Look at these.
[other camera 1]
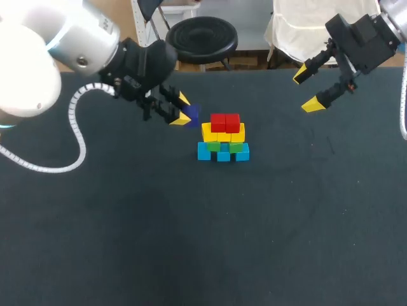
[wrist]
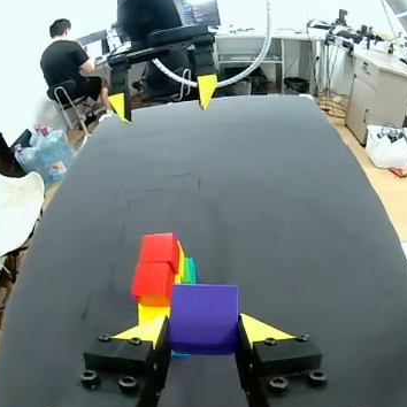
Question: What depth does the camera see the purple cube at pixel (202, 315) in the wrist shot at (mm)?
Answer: Roughly 102 millimeters from the viewpoint.

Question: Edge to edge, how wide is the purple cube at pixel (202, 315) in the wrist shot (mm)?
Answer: Around 31 millimeters, I'd say.

